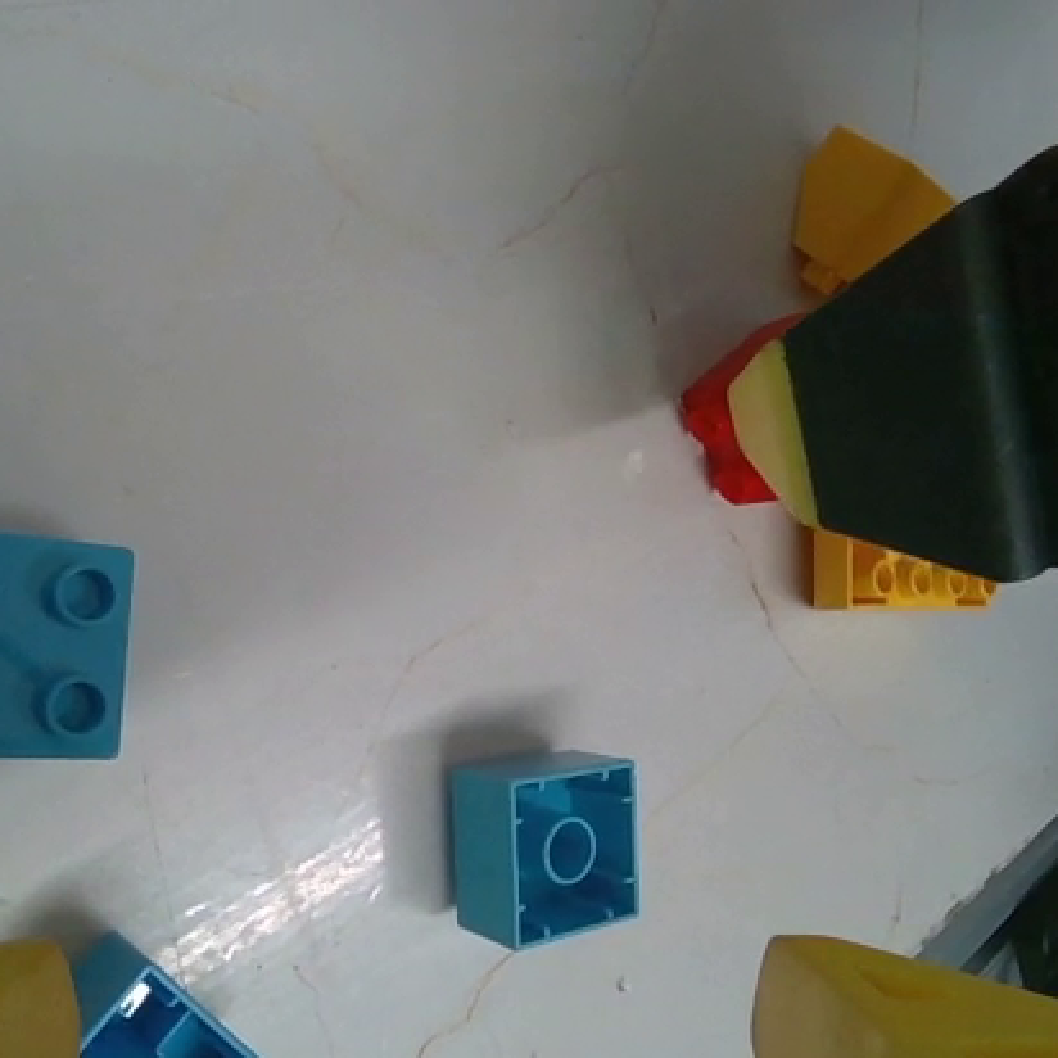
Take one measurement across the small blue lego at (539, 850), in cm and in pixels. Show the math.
True span ≈ 3.7 cm
Opposite edges: (451, 853), (638, 848)
Span in the image = √((638 - 451)² + (853 - 848)²) = 187 px
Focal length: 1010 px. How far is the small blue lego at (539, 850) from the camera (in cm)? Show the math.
Distance from the camera = focal length × true span / span in the image = 1010 × 3.7 / 187 = 20.0 cm
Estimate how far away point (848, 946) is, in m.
0.087
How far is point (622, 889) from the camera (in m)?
0.199
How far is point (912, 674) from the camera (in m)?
0.289
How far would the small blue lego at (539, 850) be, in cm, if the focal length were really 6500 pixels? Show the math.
Distance from the camera = focal length × true span / span in the image = 6500 × 3.7 / 187 = 128.6 cm
